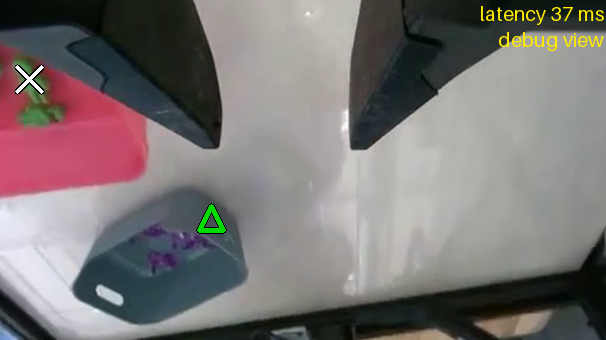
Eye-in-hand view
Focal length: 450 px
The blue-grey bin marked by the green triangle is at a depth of 0.423 m.
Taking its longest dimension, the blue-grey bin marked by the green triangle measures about 0.172 m.
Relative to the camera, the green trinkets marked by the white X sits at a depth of 0.311 m.
